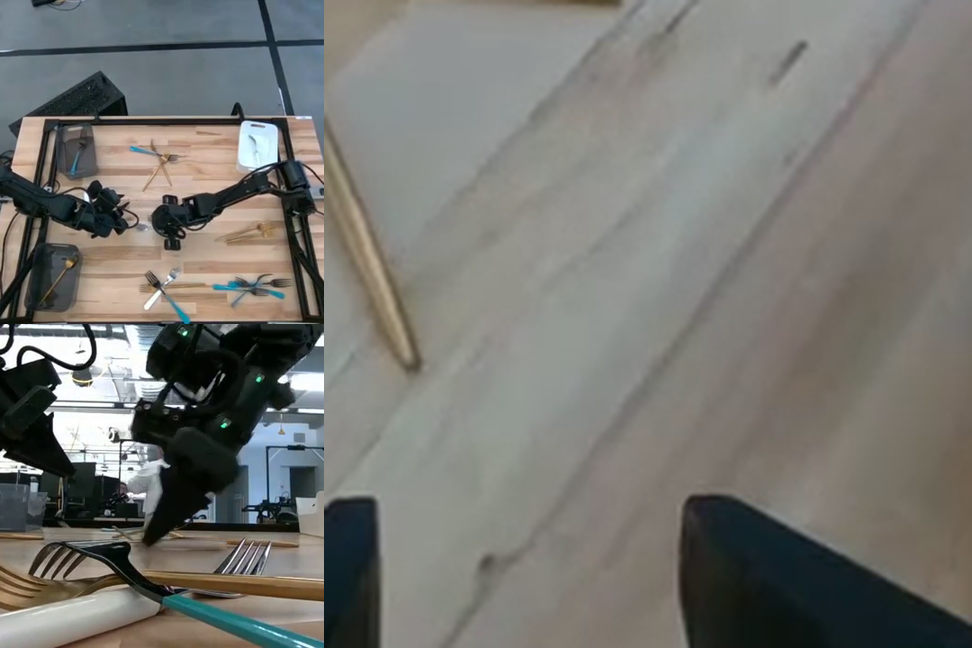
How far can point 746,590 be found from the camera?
92mm

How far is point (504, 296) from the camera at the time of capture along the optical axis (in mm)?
231

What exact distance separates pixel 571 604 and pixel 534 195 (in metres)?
0.088

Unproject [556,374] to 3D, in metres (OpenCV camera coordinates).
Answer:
(-0.018, 0.009, 0.222)

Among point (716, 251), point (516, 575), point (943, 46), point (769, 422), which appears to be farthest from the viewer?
point (943, 46)

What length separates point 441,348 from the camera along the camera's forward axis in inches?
8.78

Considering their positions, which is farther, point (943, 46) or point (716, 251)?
point (943, 46)

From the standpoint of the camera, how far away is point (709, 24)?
27.8 cm

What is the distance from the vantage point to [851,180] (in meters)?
0.254

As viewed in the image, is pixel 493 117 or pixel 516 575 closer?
pixel 516 575

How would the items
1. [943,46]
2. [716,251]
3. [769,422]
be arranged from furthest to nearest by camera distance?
[943,46] > [716,251] > [769,422]

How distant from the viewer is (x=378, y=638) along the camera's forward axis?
3.73 inches

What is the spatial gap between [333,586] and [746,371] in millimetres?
148

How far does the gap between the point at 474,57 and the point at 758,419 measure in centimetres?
10.7

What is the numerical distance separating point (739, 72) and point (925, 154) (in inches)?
1.68

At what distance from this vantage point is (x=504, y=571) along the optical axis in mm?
199

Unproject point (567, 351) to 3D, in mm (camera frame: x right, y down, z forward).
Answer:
(-16, 5, 225)

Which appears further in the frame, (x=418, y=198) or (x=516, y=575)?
(x=418, y=198)

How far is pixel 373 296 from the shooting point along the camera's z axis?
0.226m

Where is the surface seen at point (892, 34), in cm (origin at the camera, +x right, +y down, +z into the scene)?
(5.1, -6.3, 27.9)

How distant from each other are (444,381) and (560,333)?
0.078 feet

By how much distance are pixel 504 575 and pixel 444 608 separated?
11 millimetres

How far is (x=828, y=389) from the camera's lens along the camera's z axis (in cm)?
22.5
